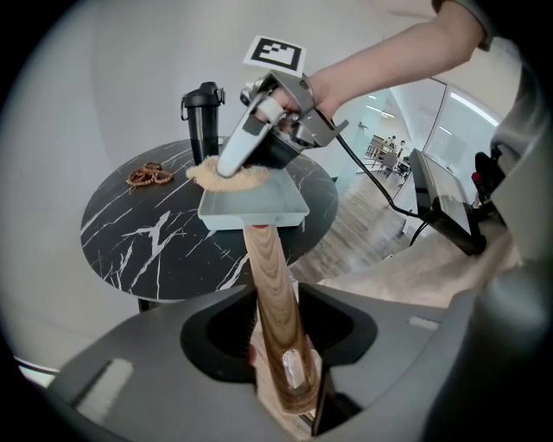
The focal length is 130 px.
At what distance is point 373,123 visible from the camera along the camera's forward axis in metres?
1.248

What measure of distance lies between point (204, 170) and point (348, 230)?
4.976ft

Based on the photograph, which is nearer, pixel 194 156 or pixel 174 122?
pixel 194 156

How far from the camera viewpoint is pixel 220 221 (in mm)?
173

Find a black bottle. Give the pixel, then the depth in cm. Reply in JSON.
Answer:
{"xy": [201, 117], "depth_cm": 23.0}

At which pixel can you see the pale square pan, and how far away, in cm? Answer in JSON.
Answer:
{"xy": [251, 207], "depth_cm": 23.7}

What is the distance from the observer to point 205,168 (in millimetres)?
142

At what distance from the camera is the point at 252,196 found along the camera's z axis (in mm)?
260

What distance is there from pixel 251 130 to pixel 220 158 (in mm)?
46

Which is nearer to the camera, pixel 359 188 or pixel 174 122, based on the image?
pixel 174 122

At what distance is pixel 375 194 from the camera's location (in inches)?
84.68

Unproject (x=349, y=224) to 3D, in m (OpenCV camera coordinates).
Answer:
(0.868, 0.038, 1.425)

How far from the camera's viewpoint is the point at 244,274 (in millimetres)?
151

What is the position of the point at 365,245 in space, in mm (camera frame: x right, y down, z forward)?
(968, 268, 1233)

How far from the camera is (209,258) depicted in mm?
156

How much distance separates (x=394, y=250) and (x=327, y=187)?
1.645m

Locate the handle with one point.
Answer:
(270, 276)

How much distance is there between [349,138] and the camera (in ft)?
4.344

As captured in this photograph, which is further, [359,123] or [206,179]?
[359,123]

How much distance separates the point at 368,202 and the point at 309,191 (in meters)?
2.137
